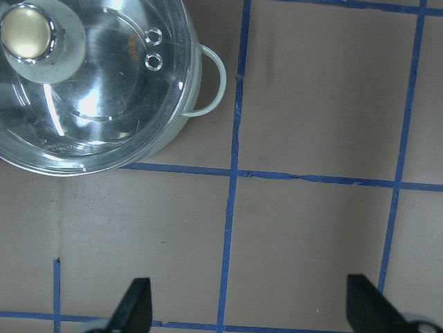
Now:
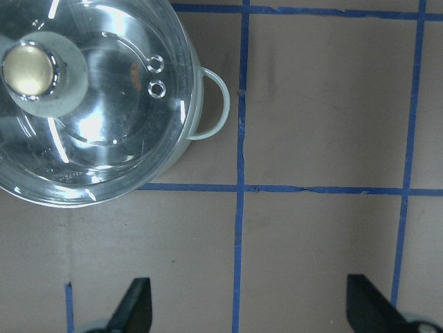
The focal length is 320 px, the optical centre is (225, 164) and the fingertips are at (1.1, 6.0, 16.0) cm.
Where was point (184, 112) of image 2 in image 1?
[180, 87]
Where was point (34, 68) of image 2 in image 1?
[32, 31]
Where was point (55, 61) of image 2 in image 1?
[53, 26]
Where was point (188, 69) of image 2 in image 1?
[186, 44]
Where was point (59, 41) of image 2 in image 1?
[59, 8]
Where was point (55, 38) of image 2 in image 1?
[54, 4]
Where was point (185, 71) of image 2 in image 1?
[183, 46]
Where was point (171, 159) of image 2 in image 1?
[165, 136]
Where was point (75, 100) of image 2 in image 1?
[71, 68]
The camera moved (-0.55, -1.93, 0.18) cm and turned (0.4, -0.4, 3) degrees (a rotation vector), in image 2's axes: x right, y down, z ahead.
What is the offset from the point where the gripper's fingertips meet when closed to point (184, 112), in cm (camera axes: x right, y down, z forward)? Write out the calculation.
Match in image 1: (180, 87)
Lens distortion: small
Corrected for the turn = (180, 87) rotated by (-0.4, 0.4, -3) degrees = (178, 92)
Parallax in y = 92 - 112 = -20 px
Pixels from centre = 92 - 164 = -72 px
Depth = (focal length * move down - pixels from centre * move ahead) / parallax = (320 * (-1.93) - (-72) * 0.18) / (-20) = (-617.6 - (-12.96)) / (-20) = -604.64 / (-20) = 30.2 cm
Right of the camera = (x - centre x) * depth / focal length = (184 - 225) * 30.2 / 320 = -3.9 cm
Down from the camera = (y - centre y) * depth / focal length = (112 - 164) * 30.2 / 320 = -4.9 cm
Offset = (right, down, depth) - fingertips = (-3.9, -4.9, 30.2) - (1.1, 6.0, 16.0) = (-5.0, -10.9, 14.2) cm
Is that point where the fingertips would close? no
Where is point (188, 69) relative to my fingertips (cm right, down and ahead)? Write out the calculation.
Match in image 1: (186, 44)
Lens distortion: small
Corrected for the turn = (186, 44) rotated by (-0.4, 0.4, -3) degrees = (182, 49)
Parallax in y = 49 - 69 = -20 px
Pixels from centre = 49 - 164 = -115 px
Depth = (focal length * move down - pixels from centre * move ahead) / parallax = (320 * (-1.93) - (-115) * 0.18) / (-20) = (-617.6 - (-20.7)) / (-20) = -596.9 / (-20) = 29.8 cm
Right of the camera = (x - centre x) * depth / focal length = (188 - 225) * 29.8 / 320 = -3.4 cm
Down from the camera = (y - centre y) * depth / focal length = (69 - 164) * 29.8 / 320 = -8.8 cm
Offset = (right, down, depth) - fingertips = (-3.4, -8.8, 29.8) - (1.1, 6.0, 16.0) = (-4.5, -14.8, 13.8) cm
Is that point where the fingertips would close? no
